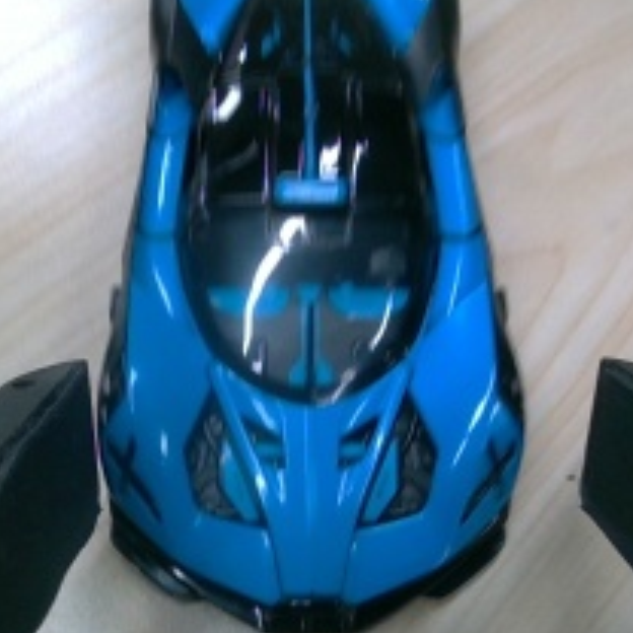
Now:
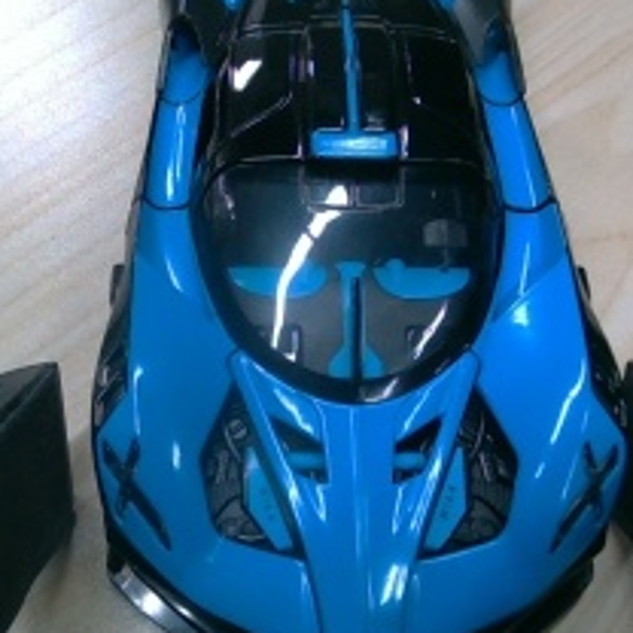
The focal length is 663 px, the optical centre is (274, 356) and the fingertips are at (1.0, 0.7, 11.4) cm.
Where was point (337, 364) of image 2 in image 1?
[295, 372]
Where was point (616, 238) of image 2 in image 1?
[549, 251]
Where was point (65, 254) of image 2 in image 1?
[68, 267]
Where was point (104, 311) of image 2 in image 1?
[106, 321]
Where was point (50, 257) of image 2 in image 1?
[55, 270]
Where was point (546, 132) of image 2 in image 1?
[494, 154]
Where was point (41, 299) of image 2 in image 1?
[47, 306]
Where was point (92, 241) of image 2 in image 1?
[93, 256]
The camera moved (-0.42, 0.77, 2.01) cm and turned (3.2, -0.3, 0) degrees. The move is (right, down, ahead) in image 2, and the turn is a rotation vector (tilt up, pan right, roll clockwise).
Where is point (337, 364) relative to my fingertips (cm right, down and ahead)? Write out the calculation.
Match in image 1: (295, 372)
Lens distortion: small
Corrected for the turn = (295, 372) rotated by (-3.2, 0.3, 0) degrees = (299, 409)
Shift in y = 409 - 364 = 45 px
Pixels from centre = 409 - 356 = 53 px
Depth = (focal length × move down - pixels from centre × move ahead) / shift = (663 × 0.77 - 53 × 2.01) / 45 = (510.51 - 106.53) / 45 = 403.98 / 45 = 9.0 cm
Right of the camera = (x - centre x) × depth / focal length = (337 - 274) × 9.0 / 663 = 0.9 cm
Down from the camera = (y - centre y) × depth / focal length = (364 - 356) × 9.0 / 663 = 0.1 cm
Offset = (right, down, depth) - fingertips = (0.9, 0.1, 9.0) - (1.0, 0.7, 11.4) = (-0.1, -0.6, -2.4) cm
Between the fingers? maybe
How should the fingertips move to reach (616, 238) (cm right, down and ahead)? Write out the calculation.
Match in image 1: (549, 251)
Lens distortion: small
Corrected for the turn = (549, 251) rotated by (-3.2, 0.3, 0) degrees = (551, 288)
Shift in x = 551 - 616 = -65 px
Pixels from centre = 551 - 274 = 277 px
Depth = (focal length × move right - pixels from centre × move ahead) / shift = (663 × (-0.42) - 277 × 2.01) / (-65) = (-278.46 - 556.77) / (-65) = -835.23 / (-65) = 12.8 cm
Right of the camera = (x - centre x) × depth / focal length = (616 - 274) × 12.8 / 663 = 6.6 cm
Down from the camera = (y - centre y) × depth / focal length = (238 - 356) × 12.8 / 663 = -2.3 cm
Offset = (right, down, depth) - fingertips = (6.6, -2.3, 12.8) - (1.0, 0.7, 11.4) = (5.6, -3.0, 1.4) cm
Between the fingers? no
